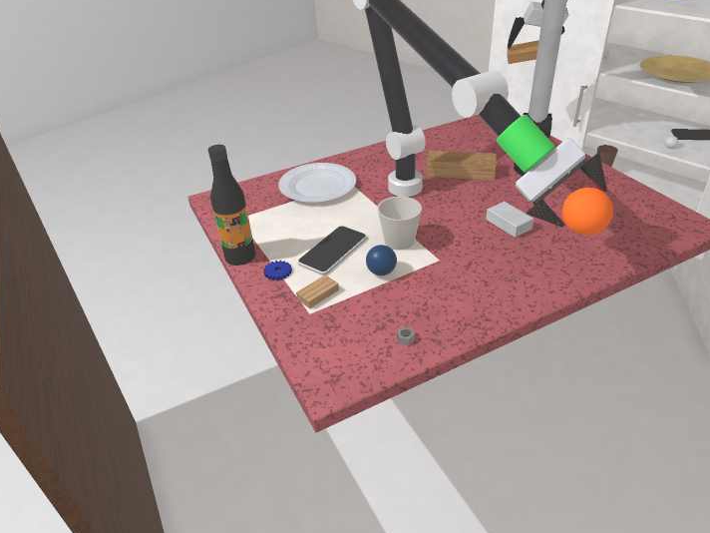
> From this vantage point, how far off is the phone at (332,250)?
1.097 m.
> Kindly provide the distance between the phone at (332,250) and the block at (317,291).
0.135 m.
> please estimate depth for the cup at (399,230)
1.061 m.
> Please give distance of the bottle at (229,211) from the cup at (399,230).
0.312 m.
